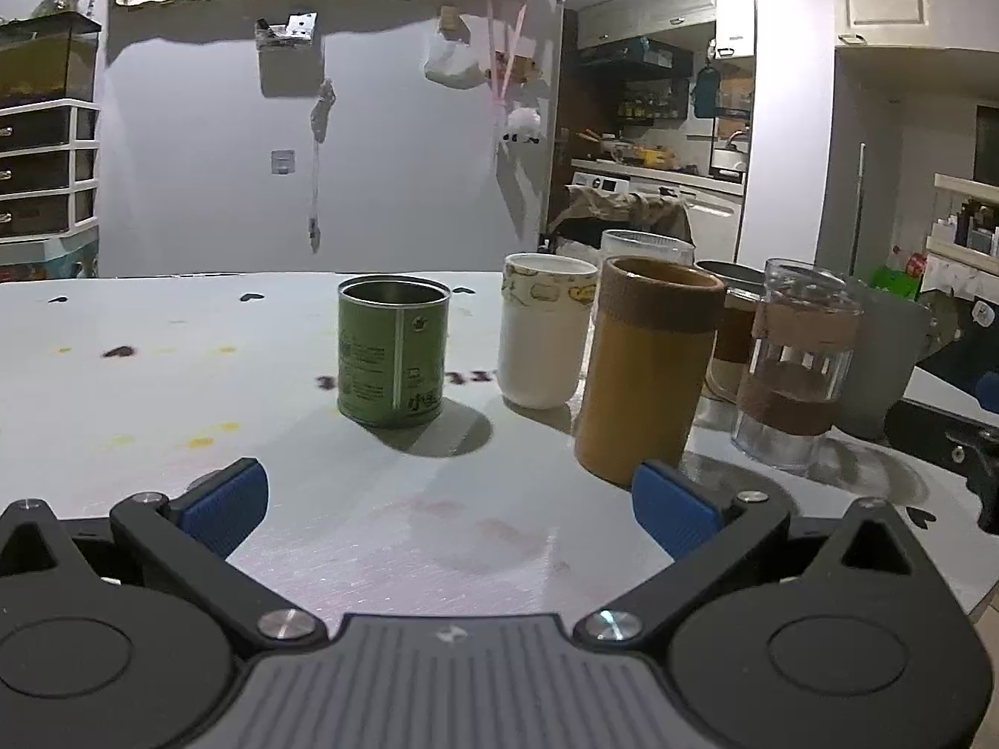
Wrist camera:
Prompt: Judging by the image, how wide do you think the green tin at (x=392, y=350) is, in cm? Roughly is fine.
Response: 7 cm

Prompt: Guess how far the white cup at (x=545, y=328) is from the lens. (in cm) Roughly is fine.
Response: 36 cm

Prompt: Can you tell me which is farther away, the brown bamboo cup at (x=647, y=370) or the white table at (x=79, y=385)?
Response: The white table

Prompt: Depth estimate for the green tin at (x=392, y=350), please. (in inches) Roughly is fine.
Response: 13 in

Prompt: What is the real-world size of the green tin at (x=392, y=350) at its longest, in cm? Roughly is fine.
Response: 10 cm

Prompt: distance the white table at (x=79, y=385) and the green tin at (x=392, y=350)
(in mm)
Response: 252 mm

